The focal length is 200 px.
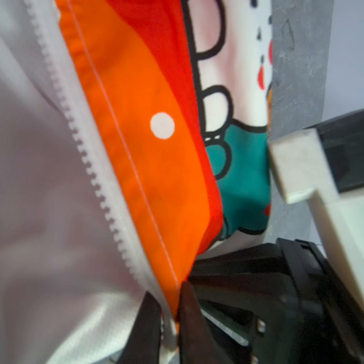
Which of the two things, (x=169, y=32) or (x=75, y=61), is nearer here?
(x=75, y=61)

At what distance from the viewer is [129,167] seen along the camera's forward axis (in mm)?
76

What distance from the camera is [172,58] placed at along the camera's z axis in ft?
0.298

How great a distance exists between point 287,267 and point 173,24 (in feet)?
0.442

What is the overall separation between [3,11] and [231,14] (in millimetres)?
94

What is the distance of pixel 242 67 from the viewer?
0.353ft

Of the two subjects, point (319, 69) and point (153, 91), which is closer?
point (153, 91)

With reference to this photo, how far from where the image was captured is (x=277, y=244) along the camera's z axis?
150mm

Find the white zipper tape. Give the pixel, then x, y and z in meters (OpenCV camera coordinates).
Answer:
(104,171), at (-0.029, -0.004, 0.073)

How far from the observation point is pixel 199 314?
7.5 centimetres

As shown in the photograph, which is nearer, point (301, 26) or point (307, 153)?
point (307, 153)

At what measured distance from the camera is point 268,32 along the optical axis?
0.376ft

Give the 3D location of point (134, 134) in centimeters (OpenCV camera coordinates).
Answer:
(-1.9, -1.7, 7.8)

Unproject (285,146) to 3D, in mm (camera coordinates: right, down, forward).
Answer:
(48, -16, 101)

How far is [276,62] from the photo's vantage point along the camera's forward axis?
10.14 inches

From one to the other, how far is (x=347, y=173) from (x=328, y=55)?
1.550 ft

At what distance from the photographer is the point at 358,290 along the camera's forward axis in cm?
9.5

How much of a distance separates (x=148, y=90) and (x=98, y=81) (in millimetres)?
20
